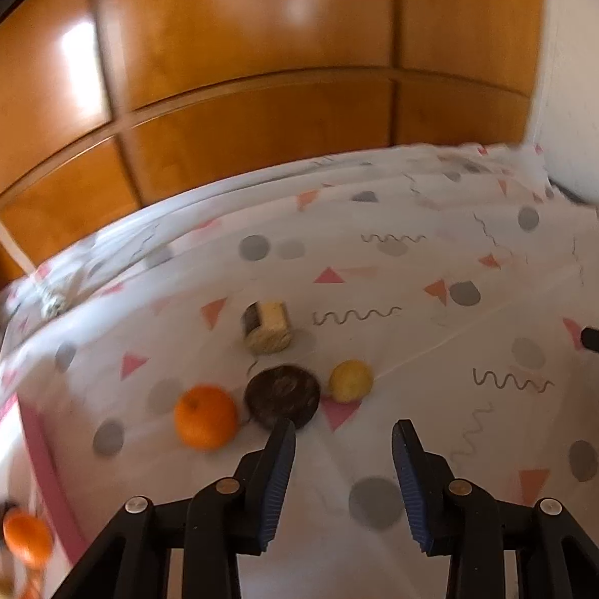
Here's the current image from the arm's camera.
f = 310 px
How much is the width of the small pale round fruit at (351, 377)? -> Approx. 2.6 centimetres
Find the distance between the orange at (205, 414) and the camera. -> Approx. 15.3 centimetres
